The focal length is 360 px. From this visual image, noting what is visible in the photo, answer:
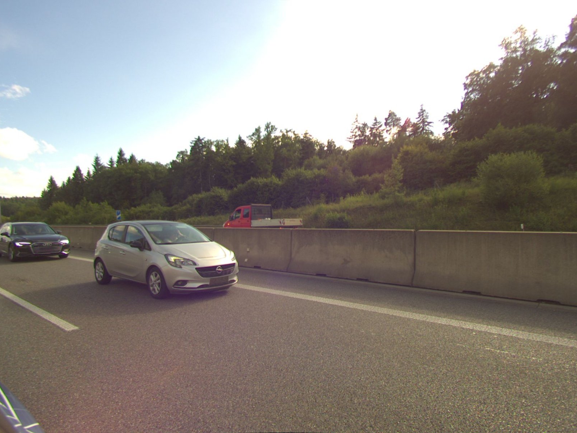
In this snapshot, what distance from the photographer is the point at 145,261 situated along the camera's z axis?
686 centimetres

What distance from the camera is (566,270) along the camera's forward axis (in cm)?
596

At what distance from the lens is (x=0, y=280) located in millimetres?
9312

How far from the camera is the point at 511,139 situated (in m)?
32.7

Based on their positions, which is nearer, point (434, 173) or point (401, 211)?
point (401, 211)

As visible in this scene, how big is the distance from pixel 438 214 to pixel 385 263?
2269 centimetres

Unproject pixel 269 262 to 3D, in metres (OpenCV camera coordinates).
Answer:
(-0.54, 1.28, 10.33)

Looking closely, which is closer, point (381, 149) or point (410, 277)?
point (410, 277)

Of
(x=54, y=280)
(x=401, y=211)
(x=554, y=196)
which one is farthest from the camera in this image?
(x=401, y=211)

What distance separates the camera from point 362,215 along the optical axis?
110 ft

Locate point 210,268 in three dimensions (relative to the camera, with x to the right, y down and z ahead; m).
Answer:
(-1.50, 0.97, 6.89)

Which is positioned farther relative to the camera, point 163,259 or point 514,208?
point 514,208

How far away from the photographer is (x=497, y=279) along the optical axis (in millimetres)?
6591

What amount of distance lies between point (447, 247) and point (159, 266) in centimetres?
560

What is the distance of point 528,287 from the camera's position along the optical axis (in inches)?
246

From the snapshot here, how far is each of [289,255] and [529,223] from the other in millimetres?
21308

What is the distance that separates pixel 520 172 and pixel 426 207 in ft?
24.2

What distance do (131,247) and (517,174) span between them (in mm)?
26109

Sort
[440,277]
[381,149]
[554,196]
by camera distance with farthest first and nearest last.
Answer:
[381,149], [554,196], [440,277]

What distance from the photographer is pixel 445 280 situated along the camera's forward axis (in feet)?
23.5

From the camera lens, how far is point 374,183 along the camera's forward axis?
4315cm

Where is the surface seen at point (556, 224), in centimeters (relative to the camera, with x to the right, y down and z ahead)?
(1691, 53, 2277)

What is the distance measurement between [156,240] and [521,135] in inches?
1420
